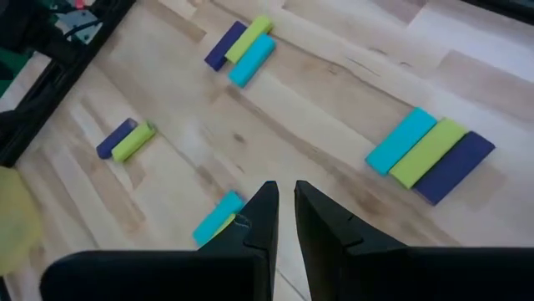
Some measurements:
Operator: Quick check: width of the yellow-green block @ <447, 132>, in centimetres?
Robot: Approx. 2.4 cm.
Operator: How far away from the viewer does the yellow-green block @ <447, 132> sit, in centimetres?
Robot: Approx. 25.9 cm.
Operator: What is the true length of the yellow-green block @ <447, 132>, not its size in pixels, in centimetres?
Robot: Approx. 7.7 cm.
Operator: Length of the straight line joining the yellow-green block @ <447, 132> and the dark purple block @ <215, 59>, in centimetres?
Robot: Approx. 29.9 cm.
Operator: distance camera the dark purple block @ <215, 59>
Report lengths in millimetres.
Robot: Approx. 387 mm.
